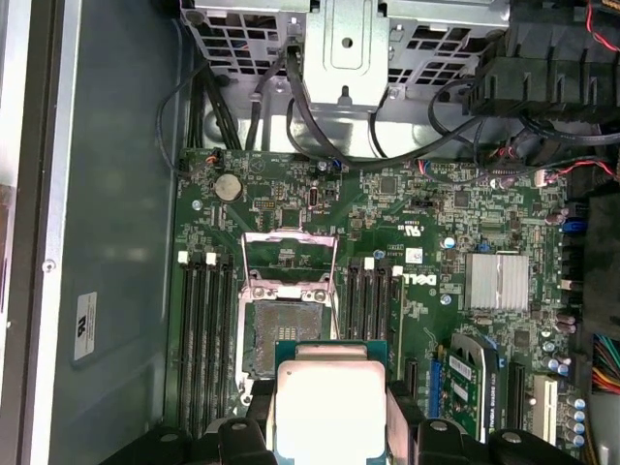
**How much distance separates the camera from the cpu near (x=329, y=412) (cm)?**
Approximately 14.7 cm.

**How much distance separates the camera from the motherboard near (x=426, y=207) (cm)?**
Approximately 29.4 cm.

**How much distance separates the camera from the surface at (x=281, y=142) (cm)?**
Approximately 31.1 cm.

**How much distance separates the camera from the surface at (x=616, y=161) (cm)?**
Approximately 25.7 cm.

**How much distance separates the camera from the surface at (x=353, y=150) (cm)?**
Approximately 31.1 cm.

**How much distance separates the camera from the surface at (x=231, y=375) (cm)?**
Approximately 29.1 cm.

